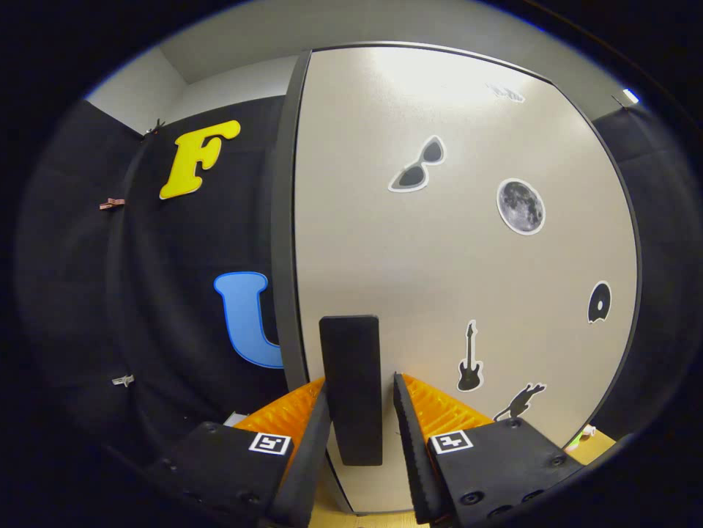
(1) Figure out whether pixel (295, 422) or pixel (357, 186) is nearer the camera.
Solution: pixel (295, 422)
(2) Pixel (357, 186) and pixel (295, 422): distance?
Solution: 15.8 centimeters
(3) Can you tell me which is farther away, pixel (364, 251) or pixel (316, 435)?
Solution: pixel (364, 251)
(4) Find the real distance, not the image one, between pixel (326, 200) and pixel (364, 251).
Solution: 4.5 centimeters
(5) How far is pixel (316, 435) to pixel (419, 140)?
Solution: 21.6 centimeters
(6) Quick one: depth of pixel (362, 182)?
Solution: 15.2 centimeters
(7) Pixel (419, 140) is how far from the camera?
Solution: 15.3 centimeters
(8) What depth does the camera see pixel (326, 200) at?
Solution: 14.9 centimeters
